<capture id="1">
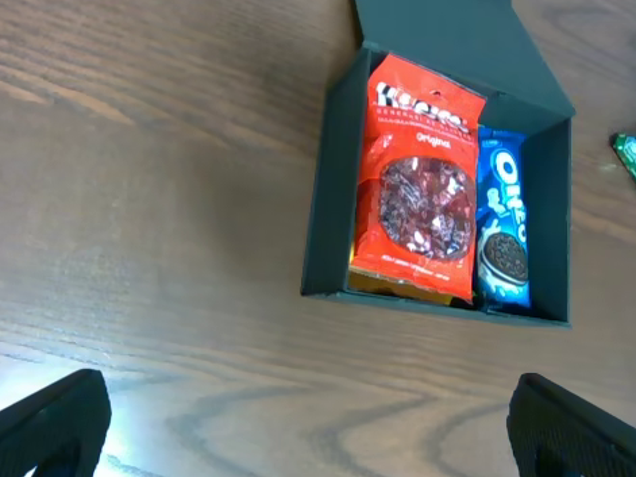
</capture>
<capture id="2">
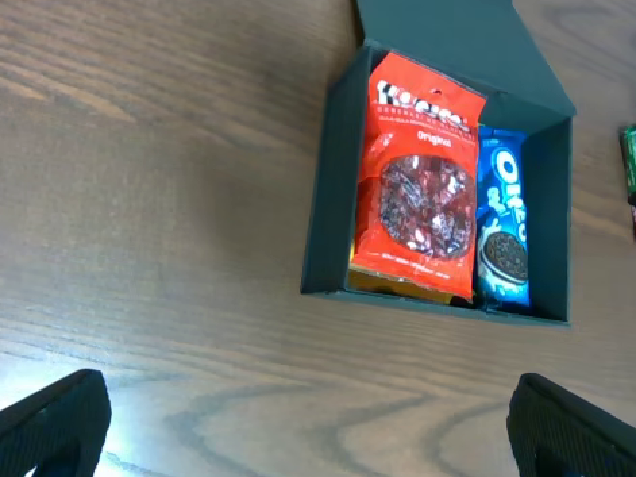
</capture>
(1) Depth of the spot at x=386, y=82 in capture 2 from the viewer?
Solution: 32.1 centimeters
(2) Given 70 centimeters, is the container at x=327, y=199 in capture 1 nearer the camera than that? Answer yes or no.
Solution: yes
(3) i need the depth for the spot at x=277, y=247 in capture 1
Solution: 35.6 centimeters
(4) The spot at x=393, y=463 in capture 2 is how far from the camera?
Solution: 36.4 centimeters
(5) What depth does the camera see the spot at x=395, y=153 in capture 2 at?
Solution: 31.1 centimeters
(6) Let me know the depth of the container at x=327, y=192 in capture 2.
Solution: 34.9 centimeters
